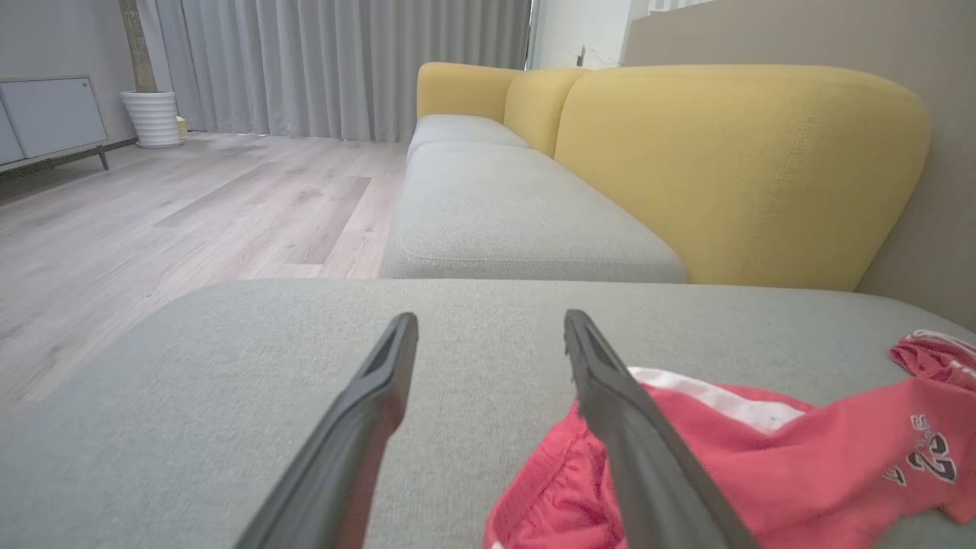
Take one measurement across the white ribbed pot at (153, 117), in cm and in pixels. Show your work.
Actual size ≈ 30.0 cm
Endpoints: (132, 121), (176, 114)
Size in pixels = √((176 − 132)² + (121 − 114)²) = 45 px
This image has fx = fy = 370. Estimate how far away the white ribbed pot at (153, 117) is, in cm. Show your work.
Depth = focal length × actual size ÷ size in pixels = 370 × 30.0 ÷ 45 = 246.7 cm
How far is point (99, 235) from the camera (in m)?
1.318
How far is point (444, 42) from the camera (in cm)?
321.0
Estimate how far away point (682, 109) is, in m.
0.785
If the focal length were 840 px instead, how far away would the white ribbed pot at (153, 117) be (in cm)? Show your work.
Depth = focal length × actual size ÷ size in pixels = 840 × 30.0 ÷ 45 = 560.0 cm
